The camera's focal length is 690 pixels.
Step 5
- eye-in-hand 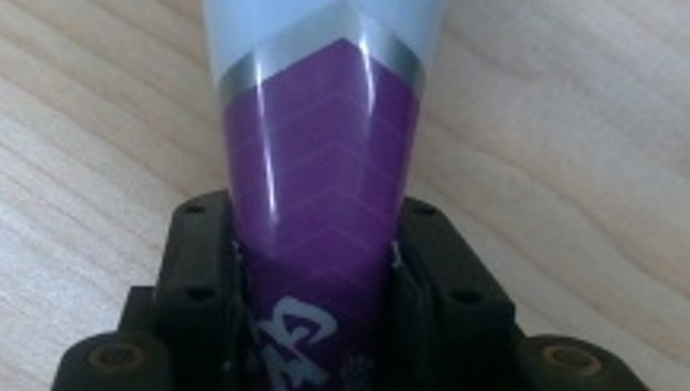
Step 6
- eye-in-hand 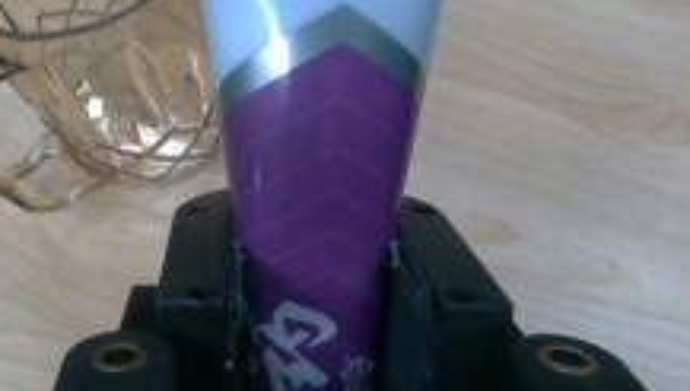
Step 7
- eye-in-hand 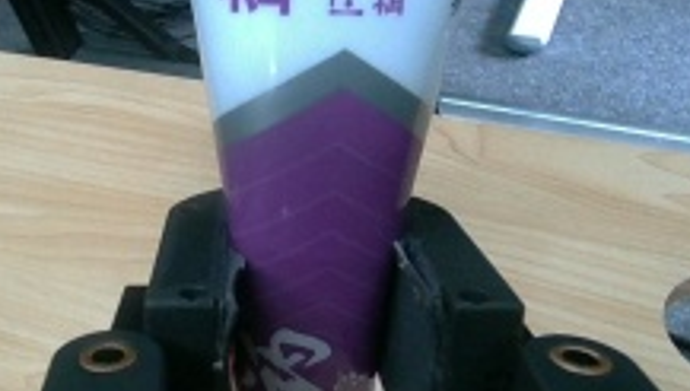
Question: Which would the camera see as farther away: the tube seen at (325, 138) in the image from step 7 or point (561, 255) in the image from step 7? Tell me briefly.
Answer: Looks like point (561, 255) in the image from step 7.

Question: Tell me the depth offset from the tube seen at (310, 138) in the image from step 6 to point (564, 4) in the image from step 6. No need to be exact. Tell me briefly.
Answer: Something like 20 cm.

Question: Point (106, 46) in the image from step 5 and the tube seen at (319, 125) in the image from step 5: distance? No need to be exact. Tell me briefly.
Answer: Approximately 6 cm.

